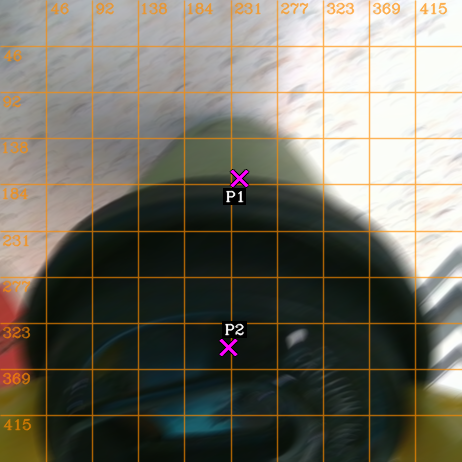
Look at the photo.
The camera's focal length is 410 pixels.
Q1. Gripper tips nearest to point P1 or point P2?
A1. point P2

